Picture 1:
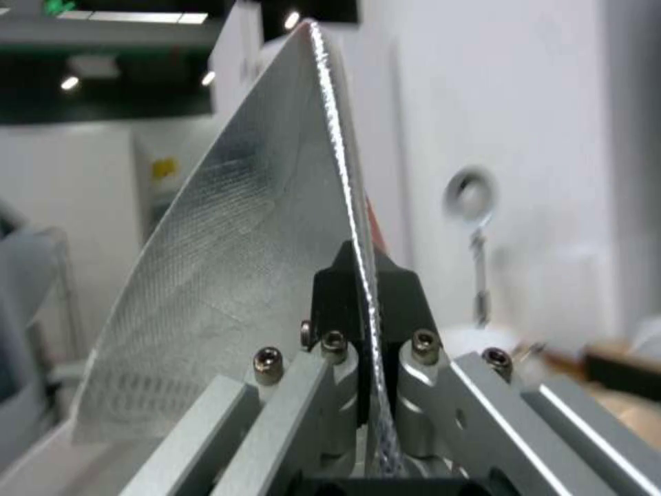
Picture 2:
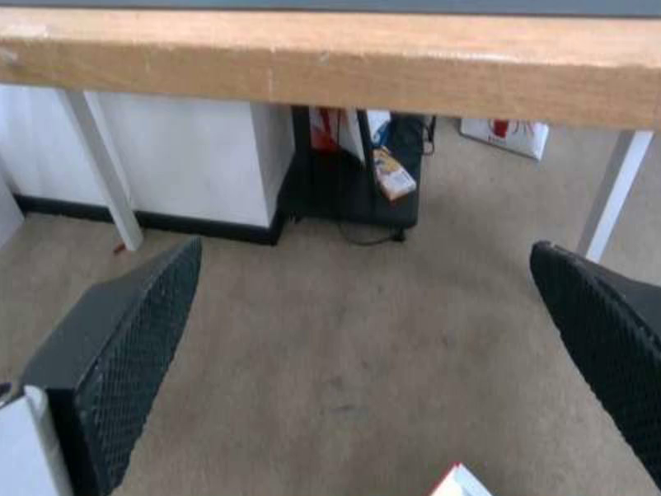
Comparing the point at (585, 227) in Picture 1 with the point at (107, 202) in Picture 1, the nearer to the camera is the point at (585, 227) in Picture 1.
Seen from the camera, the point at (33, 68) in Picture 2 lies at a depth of 20.6 cm.
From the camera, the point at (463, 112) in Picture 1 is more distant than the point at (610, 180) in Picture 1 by 41.3 cm.
